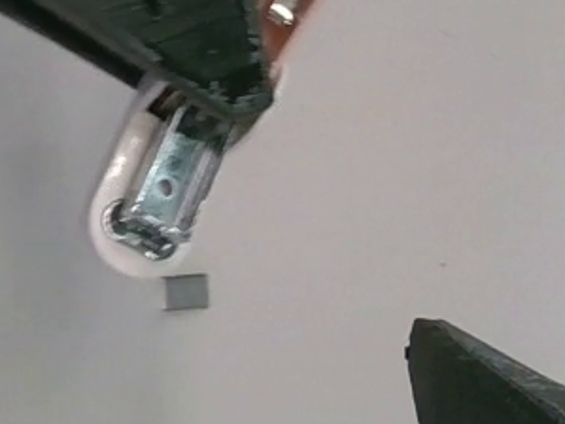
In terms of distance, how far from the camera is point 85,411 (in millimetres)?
303

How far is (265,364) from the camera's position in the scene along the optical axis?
29.8cm

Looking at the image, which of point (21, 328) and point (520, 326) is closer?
point (520, 326)

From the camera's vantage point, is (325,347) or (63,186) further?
(63,186)

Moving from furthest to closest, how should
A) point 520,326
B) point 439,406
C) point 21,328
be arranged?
point 21,328
point 520,326
point 439,406

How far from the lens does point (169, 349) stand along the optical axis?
30.3 cm

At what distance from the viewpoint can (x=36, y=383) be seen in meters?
0.307

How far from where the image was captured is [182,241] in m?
0.192

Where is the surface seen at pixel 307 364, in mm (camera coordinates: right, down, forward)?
(8, 55, 297)

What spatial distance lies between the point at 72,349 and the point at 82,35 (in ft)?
0.497

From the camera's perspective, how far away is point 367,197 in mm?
304

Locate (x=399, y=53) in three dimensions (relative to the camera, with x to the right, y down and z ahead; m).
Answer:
(0.042, -0.058, 0.311)

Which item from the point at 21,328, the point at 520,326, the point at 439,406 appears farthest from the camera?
the point at 21,328

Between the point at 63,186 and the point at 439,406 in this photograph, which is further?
the point at 63,186

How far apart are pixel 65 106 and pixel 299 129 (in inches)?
3.76

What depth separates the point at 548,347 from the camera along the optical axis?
0.288 m

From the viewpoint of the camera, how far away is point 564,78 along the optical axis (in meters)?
0.303

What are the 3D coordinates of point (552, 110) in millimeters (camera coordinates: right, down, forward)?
(93, -35, 301)

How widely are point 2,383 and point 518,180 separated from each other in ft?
0.680

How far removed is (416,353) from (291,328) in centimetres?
15.0

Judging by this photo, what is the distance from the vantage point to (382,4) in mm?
315

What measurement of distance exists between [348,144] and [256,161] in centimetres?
3.5

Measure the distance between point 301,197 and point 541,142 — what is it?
8.6cm
